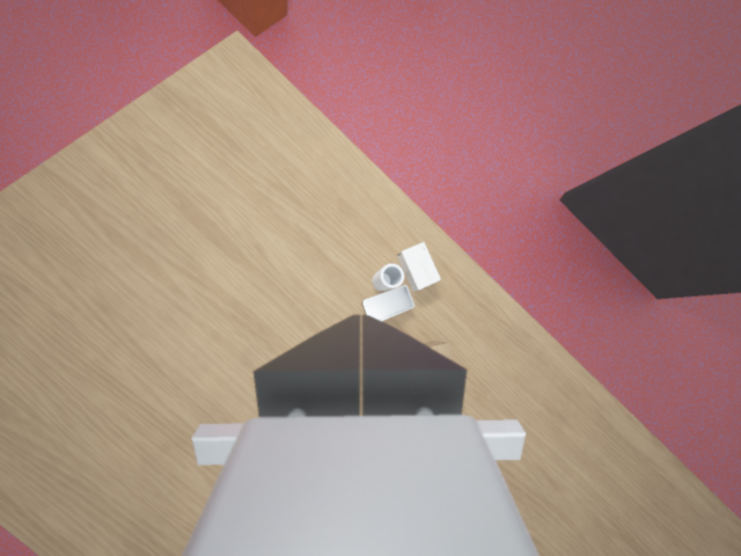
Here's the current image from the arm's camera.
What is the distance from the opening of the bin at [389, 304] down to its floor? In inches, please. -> 0.5
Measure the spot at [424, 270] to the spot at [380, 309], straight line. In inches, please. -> 3.3
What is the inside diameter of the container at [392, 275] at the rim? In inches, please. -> 1.0
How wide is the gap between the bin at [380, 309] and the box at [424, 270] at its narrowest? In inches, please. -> 0.4
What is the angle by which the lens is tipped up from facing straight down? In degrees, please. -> 16
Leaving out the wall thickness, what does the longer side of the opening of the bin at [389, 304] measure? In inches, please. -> 2.5
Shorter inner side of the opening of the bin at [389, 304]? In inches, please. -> 1.2
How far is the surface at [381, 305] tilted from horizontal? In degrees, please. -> 0
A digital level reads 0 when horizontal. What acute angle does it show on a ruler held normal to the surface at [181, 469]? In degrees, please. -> 90
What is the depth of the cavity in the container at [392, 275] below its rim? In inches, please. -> 1.9
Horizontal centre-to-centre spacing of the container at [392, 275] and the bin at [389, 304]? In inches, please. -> 1.3
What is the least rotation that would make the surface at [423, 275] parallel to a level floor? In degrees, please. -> 0
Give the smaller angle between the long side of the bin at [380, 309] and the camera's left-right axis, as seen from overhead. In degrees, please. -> 21
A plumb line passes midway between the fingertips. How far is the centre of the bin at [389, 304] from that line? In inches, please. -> 4.0
